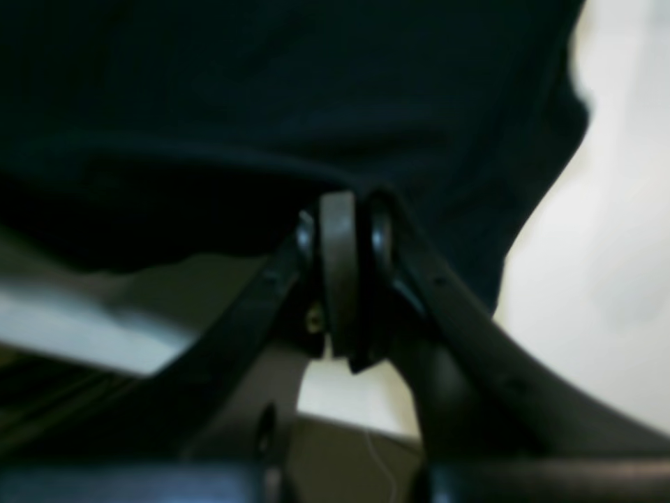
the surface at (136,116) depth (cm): 18.9
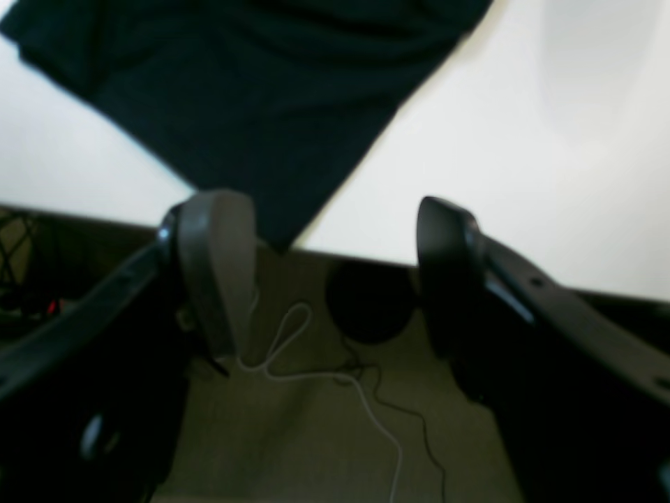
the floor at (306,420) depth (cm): 88.2
